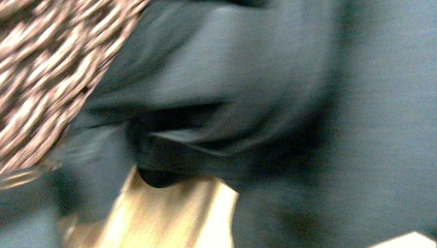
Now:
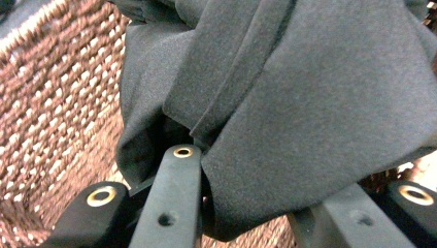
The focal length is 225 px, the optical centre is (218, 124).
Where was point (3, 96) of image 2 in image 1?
out of view
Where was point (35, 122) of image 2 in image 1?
out of view
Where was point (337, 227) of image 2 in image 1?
out of view
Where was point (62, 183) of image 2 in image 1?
out of view
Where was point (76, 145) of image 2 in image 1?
out of view
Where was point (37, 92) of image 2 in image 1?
out of view
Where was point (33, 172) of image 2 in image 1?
out of view
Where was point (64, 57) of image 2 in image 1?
out of view
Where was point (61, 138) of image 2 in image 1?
out of view
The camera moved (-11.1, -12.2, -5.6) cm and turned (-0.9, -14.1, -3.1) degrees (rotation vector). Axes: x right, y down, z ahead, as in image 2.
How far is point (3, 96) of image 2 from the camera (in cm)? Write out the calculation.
In image 1: out of view, so can't triangulate
Depth ≈ 16.2 cm
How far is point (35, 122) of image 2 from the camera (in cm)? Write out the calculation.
In image 1: out of view, so can't triangulate
Depth ≈ 19.1 cm
